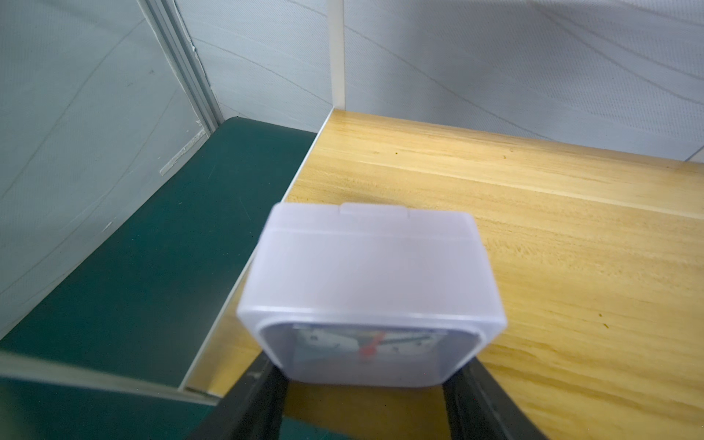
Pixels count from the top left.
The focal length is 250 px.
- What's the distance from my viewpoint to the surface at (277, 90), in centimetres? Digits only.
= 42.8
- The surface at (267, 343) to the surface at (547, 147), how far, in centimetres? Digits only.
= 21.1
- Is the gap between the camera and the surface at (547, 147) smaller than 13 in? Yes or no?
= yes
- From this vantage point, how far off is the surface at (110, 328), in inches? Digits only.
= 10.4
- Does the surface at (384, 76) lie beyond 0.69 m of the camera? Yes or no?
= no
